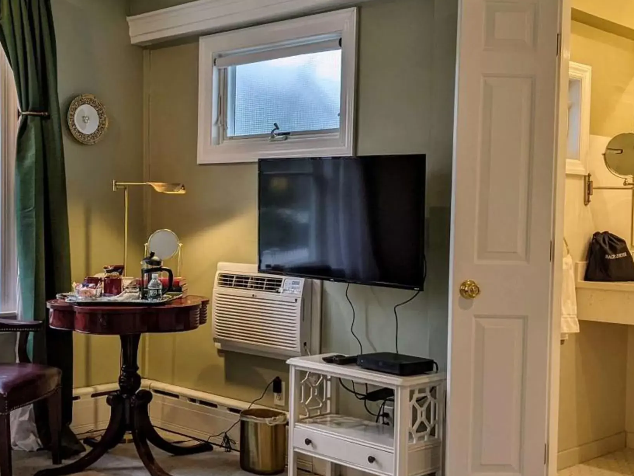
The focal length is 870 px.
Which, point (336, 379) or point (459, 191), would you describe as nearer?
point (459, 191)

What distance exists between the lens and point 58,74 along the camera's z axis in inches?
178

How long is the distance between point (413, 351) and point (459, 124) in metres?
1.05

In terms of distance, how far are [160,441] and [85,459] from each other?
382mm

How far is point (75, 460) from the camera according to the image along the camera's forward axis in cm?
420

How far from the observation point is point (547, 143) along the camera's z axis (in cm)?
331

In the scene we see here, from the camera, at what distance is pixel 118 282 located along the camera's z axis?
156 inches

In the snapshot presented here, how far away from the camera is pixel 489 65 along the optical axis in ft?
10.8

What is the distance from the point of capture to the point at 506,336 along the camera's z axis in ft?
10.9

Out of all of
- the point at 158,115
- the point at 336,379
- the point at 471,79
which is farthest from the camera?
the point at 158,115

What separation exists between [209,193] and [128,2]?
123 centimetres

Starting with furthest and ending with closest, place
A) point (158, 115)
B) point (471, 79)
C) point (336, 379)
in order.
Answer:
point (158, 115) > point (336, 379) > point (471, 79)

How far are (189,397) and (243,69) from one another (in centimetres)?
178

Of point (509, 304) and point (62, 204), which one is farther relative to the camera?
point (62, 204)

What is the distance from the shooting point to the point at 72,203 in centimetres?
461

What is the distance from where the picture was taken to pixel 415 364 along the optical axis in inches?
135

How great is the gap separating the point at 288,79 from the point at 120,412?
1817 millimetres

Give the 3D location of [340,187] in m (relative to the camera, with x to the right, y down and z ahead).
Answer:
(0.10, -0.22, 3.77)

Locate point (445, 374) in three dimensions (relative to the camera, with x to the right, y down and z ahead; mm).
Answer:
(496, 532, 3448)

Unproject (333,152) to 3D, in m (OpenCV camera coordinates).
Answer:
(0.07, -0.40, 4.08)

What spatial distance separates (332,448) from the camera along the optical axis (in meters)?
3.58

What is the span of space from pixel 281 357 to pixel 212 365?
1.90 ft
